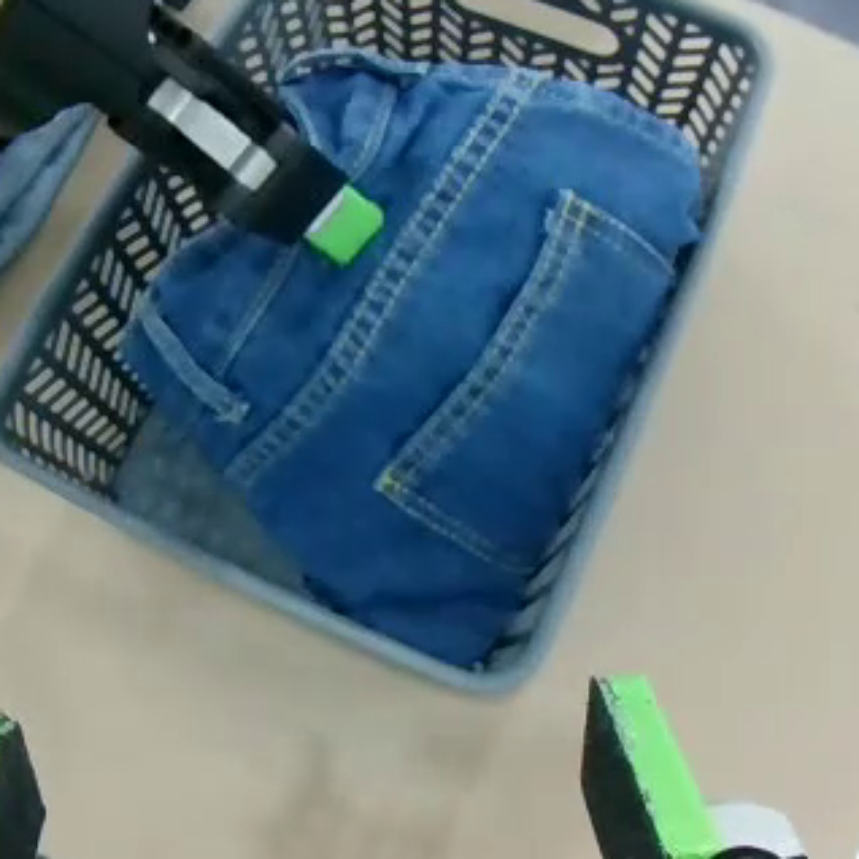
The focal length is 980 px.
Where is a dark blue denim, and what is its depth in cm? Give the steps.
Pixel: (403, 406)
Opposite edges: (284, 549), (518, 71)
Apparent size = √((518 - 284)² + (549 - 71)²) = 532 px
True size ≈ 20.8 cm
Depth = focal length · true size / apparent size = 980 · 20.8 / 532 = 38.3 cm
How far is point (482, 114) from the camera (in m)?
0.338
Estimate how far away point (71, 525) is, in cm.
46.5
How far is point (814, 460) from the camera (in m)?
0.447
